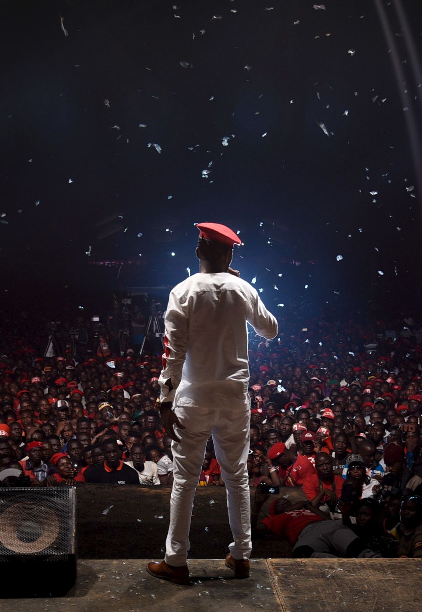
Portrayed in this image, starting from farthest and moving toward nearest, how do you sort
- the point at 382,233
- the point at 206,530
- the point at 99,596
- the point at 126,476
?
1. the point at 382,233
2. the point at 126,476
3. the point at 206,530
4. the point at 99,596

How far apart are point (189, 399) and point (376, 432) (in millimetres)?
4825

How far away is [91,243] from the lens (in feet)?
88.9

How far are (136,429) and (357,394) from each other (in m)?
3.60

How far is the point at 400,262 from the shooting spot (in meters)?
20.5

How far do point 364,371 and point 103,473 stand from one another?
635cm

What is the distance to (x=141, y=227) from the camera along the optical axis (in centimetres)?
2764

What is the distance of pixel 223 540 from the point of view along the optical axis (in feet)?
12.6

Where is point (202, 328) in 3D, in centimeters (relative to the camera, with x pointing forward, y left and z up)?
(243, 4, -10)

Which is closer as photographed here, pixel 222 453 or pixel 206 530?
pixel 222 453

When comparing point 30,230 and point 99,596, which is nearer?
point 99,596

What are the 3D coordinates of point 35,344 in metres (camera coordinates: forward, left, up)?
(12.59, 4.07, -0.88)

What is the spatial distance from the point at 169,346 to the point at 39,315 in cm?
1493

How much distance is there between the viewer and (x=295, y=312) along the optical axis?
58.1ft

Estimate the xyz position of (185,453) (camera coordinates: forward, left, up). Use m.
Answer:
(2.39, 0.11, -0.65)

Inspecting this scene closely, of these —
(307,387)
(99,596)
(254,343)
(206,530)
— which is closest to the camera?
(99,596)

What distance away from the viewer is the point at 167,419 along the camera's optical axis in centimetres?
238

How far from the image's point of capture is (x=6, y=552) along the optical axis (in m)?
2.22

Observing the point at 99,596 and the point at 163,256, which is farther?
the point at 163,256

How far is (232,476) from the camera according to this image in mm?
2455

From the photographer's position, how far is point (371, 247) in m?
21.7

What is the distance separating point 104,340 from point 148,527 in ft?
27.7

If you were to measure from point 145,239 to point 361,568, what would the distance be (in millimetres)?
25676
